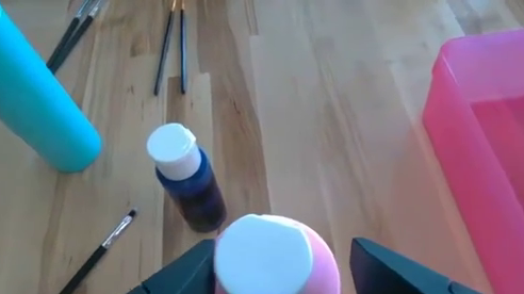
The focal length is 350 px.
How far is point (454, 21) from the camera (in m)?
0.36
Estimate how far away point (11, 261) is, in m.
0.27
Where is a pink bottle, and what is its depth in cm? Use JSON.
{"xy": [277, 292], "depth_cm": 8.8}
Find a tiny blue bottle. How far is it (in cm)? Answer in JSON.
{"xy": [184, 175], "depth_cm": 20.2}
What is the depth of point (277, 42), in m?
0.37
